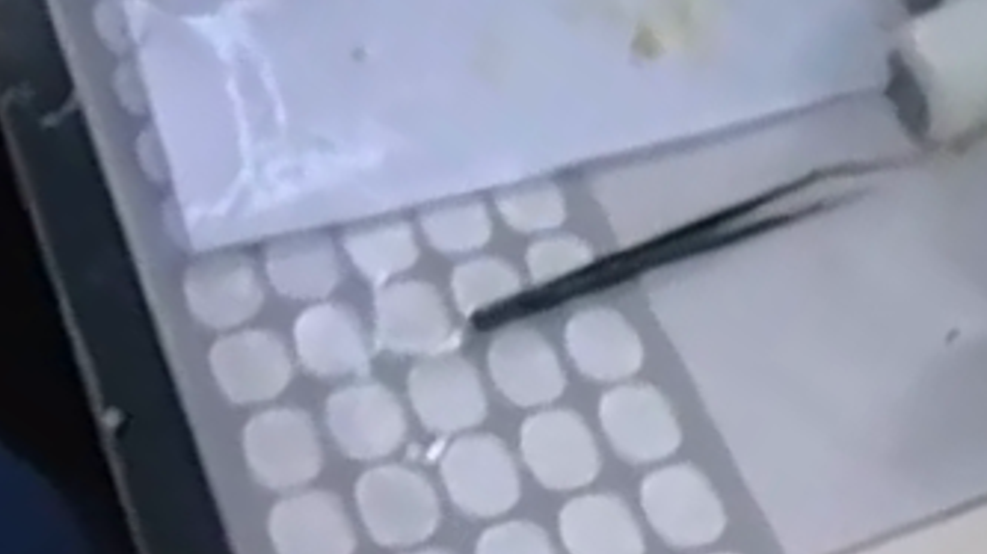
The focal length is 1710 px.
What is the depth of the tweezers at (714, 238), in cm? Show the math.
Edges: (469, 331), (912, 154)
True size parallel to the image plane: about 13.7 cm
Size in pixels = sqrt((912 - 469)^2 + (331 - 154)^2) = 477 px
Depth = focal length * true size / size in pixels = 1710 * 13.7 / 477 = 49.1 cm
